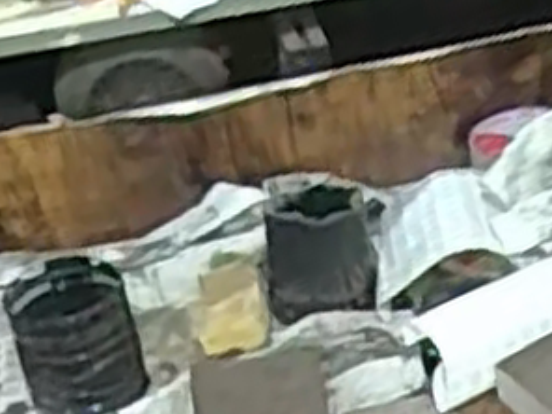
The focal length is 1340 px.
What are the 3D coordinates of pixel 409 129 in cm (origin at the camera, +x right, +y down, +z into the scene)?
(9.0, -5.3, 91.1)

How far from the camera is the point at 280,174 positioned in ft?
3.003

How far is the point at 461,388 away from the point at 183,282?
0.235 meters

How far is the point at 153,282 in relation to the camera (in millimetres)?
860

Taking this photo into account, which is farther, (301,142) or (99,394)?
(301,142)

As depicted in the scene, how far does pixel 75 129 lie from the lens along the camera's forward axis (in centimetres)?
87.4

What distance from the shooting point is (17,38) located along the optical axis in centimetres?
122.9

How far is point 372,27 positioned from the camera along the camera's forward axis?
1.293 m

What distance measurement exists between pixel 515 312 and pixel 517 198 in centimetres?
10.4

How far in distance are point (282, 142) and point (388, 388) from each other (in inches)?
9.15

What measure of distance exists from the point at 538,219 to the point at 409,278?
8.1cm

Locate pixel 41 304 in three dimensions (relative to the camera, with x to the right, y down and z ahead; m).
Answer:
(-0.126, 0.054, 0.758)

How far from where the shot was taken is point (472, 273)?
757 millimetres

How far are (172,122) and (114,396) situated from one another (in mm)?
202

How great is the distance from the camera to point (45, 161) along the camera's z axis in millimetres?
894

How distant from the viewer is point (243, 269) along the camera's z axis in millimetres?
847

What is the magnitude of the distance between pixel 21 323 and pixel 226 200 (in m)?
0.175

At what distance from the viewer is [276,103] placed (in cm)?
87.9

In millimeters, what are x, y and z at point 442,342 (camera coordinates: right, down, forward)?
(85, 69, 685)
